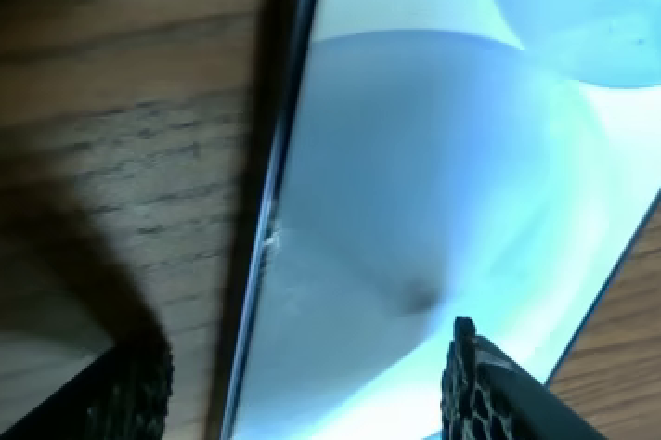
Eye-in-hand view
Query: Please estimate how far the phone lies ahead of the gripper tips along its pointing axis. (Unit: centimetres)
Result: 0.8 cm
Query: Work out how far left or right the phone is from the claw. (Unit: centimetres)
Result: 2.8 cm to the right
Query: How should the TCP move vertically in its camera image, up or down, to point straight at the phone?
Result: up
